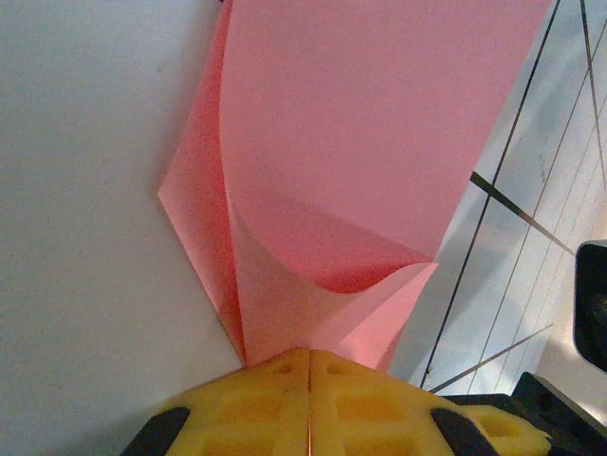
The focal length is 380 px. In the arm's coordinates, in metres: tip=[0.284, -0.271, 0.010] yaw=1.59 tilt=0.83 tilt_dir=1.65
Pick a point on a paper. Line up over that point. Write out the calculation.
Paper: at (379, 142)
Going straight down, the gripper lands at: (304, 364)
Gap right in the image ≈ 0.024 m
Gap up in the image ≈ 0.053 m
Image right, in the arm's axes = (cos(yaw), sin(yaw)) = (cos(1.59), sin(1.59)) = (-0.019, 1.000)
Image up, in the arm's axes = (-sin(yaw), cos(yaw)) = (-1.000, -0.019)
Move = gap right × image right + gap up × image up = 0.024 × (-0.019, 1.000) + 0.053 × (-1.000, -0.019) = (-0.053, 0.023) m
New position = tip + move = (0.284, -0.271) + (-0.053, 0.023) = (0.231, -0.248) m
Length of the move = √((-0.053)² + 0.023²) = 0.058 m
Already lined up (within 0.02 m)? 0.058 ≥ 0.02, so no
